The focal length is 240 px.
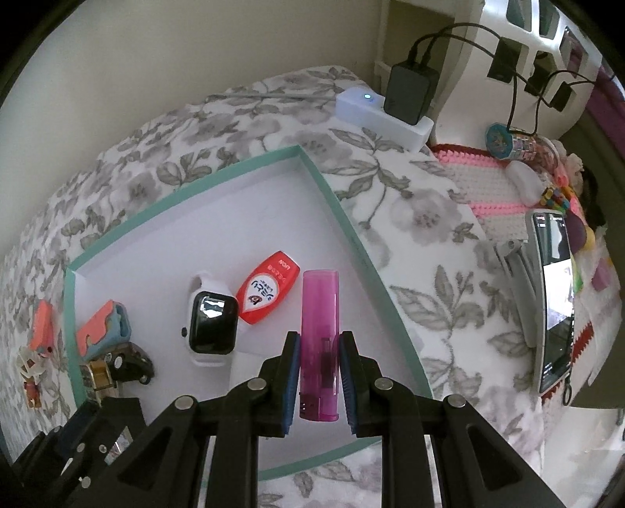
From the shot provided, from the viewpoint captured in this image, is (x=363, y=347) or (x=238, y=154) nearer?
(x=363, y=347)

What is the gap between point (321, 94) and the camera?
0.281 meters

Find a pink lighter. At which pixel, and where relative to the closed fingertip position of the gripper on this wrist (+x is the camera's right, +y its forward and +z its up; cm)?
[319, 313], offset (0.0, -0.5, 1.7)

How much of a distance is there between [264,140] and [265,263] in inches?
6.54

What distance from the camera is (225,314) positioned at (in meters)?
0.138

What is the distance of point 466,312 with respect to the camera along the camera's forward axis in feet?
0.566

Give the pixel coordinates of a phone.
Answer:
(555, 297)

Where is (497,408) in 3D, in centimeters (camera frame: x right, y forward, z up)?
(15.7, 14.1, -11.6)

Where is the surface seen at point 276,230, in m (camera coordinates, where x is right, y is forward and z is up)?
(-0.034, 0.197, 0.037)

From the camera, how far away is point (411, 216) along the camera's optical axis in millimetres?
204

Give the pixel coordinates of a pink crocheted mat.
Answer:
(492, 184)

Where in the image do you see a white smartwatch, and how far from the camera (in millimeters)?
[213,322], 131 millimeters

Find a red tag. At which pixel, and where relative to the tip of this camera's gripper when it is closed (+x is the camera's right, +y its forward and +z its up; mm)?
[270,287], offset (-32, 30, 28)

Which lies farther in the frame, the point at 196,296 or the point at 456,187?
the point at 456,187

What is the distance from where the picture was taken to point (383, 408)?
7.2cm

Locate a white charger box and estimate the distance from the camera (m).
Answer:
(383, 113), 0.221 m

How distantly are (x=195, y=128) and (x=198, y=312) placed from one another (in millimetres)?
287

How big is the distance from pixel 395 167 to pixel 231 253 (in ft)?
0.601

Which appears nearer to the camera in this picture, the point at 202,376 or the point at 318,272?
the point at 318,272

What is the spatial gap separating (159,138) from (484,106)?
1.531ft

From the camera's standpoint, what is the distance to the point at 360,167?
0.225 metres

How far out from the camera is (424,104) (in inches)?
7.19

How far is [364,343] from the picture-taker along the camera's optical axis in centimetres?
16.5
